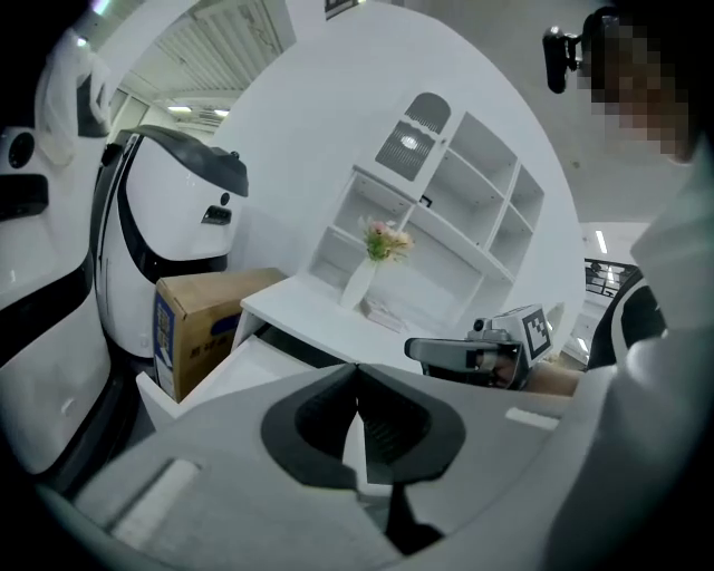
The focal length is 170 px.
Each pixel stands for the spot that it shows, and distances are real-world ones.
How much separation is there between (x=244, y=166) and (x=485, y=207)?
4.128 feet

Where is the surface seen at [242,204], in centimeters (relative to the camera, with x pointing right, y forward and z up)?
(-56.0, 68.0, 38.3)

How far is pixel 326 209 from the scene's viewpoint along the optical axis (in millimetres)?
924

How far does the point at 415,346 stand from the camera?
0.18 m

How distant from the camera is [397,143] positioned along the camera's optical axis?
0.60 metres

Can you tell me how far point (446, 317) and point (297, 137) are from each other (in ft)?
5.04

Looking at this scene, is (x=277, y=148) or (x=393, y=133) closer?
(x=393, y=133)

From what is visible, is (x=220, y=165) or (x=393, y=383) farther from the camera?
(x=220, y=165)

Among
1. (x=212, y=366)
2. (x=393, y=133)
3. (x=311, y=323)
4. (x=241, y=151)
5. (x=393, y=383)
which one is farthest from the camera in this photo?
(x=241, y=151)

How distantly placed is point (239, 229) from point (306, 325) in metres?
0.94

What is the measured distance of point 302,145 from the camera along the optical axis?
2.778ft

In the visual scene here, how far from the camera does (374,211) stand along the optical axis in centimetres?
90.4

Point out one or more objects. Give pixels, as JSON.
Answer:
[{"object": "drawer", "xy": [206, 379]}]

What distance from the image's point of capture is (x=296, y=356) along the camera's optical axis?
1.742 feet

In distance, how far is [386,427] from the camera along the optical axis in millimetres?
70

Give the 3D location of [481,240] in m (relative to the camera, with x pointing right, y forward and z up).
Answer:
(0.643, 0.747, 0.225)

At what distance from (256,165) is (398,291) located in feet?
4.04

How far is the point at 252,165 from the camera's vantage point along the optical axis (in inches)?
33.81
